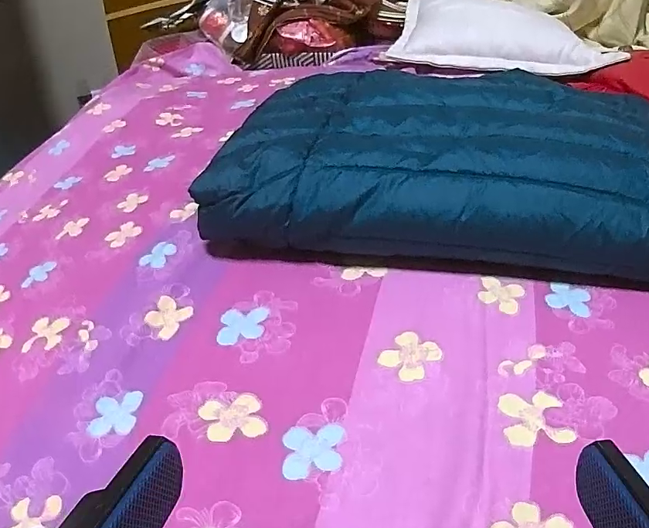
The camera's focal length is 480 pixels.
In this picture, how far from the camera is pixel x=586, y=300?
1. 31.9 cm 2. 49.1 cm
1. 31.9 cm

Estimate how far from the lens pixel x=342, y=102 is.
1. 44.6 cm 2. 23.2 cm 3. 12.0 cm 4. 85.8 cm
1. 44.6 cm

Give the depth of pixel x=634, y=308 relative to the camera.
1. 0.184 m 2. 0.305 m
2. 0.305 m

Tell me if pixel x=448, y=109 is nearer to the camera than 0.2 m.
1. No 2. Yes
1. No

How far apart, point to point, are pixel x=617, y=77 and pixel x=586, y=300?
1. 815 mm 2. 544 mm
2. 544 mm

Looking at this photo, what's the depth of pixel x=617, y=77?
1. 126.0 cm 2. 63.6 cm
2. 63.6 cm

